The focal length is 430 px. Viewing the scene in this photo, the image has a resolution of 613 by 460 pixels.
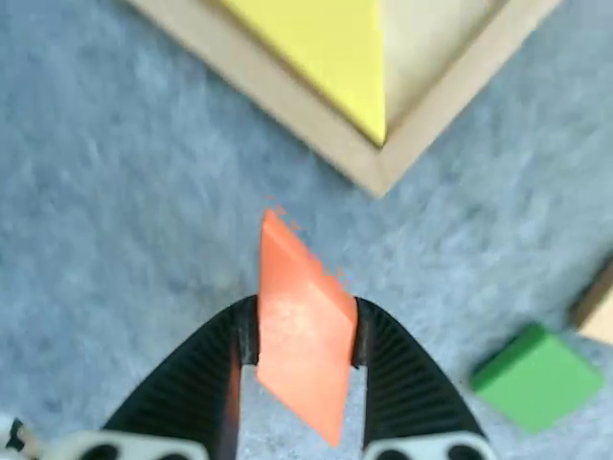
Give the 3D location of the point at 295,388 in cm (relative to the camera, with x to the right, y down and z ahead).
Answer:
(-0.6, 4.4, 12.1)

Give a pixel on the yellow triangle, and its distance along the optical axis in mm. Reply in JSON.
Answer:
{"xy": [326, 48], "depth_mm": 112}

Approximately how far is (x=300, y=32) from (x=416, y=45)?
32 mm

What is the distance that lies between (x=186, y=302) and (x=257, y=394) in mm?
49

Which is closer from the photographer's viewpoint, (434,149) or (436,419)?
(436,419)

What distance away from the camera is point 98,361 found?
0.165 meters

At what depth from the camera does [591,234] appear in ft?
0.468

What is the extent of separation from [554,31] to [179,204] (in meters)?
0.120

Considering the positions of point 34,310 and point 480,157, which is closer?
point 480,157

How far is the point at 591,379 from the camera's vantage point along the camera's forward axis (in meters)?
0.157

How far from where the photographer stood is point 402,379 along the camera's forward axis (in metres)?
0.093

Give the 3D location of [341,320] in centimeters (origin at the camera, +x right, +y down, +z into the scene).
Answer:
(0.6, 2.4, 11.4)

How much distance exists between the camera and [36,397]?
171 millimetres

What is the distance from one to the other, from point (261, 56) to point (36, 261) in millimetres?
104

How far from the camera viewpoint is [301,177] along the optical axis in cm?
13.6

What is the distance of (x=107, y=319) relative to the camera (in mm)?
157

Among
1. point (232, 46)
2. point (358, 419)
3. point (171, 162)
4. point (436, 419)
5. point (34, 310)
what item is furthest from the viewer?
point (358, 419)

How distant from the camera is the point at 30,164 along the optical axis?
134 millimetres
